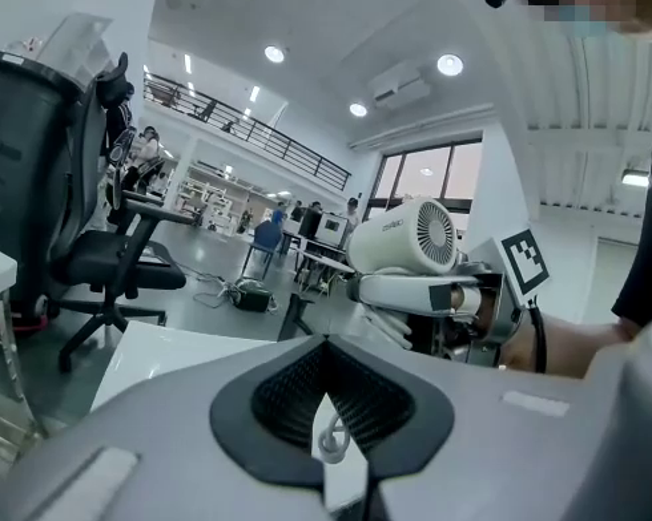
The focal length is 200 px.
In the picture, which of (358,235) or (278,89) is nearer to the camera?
(358,235)

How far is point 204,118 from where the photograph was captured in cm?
407.8

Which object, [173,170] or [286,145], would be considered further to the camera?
[286,145]

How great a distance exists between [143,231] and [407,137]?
244.47 inches

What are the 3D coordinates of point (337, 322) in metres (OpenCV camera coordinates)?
(0.135, 0.741, 2.358)

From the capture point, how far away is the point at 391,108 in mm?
4586

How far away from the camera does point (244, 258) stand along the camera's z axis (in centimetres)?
337.4

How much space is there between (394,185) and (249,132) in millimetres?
4489

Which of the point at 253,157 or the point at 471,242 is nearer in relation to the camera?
the point at 471,242

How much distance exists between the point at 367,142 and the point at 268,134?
10.341 feet

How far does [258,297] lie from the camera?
1.68m

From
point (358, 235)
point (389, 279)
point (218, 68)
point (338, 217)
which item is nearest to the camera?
point (389, 279)

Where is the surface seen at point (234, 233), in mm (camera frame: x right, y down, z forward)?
(-2493, -719, 5143)

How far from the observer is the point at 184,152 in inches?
157.39

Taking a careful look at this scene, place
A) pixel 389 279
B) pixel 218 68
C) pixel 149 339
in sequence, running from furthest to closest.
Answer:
pixel 218 68 > pixel 149 339 > pixel 389 279

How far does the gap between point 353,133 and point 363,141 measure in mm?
570

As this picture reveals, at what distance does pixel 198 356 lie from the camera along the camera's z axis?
34.9cm

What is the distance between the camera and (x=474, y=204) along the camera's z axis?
3.28 metres

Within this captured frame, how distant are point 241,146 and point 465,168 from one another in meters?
5.65

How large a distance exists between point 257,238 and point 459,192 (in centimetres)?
435.2

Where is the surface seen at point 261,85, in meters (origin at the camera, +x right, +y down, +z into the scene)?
(-1.864, -4.995, 4.353)

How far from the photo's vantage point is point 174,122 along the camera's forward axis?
357.7 centimetres

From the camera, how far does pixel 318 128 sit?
18.450 feet
